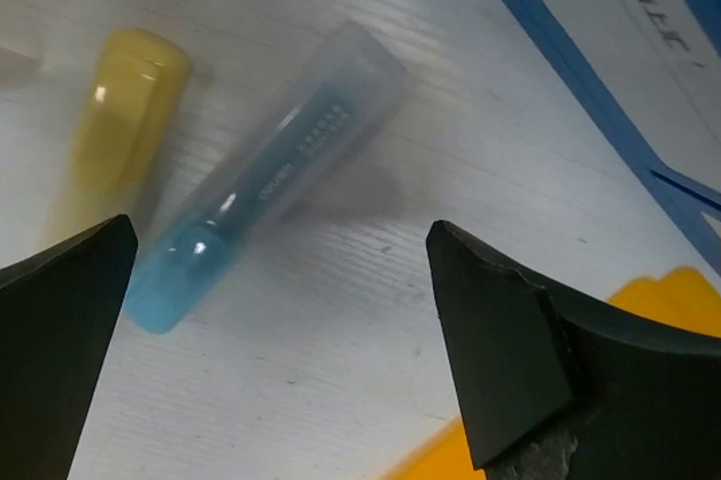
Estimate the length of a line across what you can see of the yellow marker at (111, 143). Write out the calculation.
Actual size ≈ 2.2 cm
Opposite edges: (76, 131), (153, 157)
Size in the image = √((153 − 76)² + (157 − 131)²) = 81 px
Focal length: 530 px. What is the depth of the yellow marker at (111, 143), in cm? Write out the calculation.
Distance = focal length × actual size ÷ size in the image = 530 × 2.2 ÷ 81 = 14.4 cm
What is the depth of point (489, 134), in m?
0.163
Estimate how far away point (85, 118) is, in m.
0.149
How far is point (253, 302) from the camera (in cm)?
18.3
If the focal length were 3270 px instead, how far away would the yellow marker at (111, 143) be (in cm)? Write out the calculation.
Distance = focal length × actual size ÷ size in the image = 3270 × 2.2 ÷ 81 = 88.8 cm
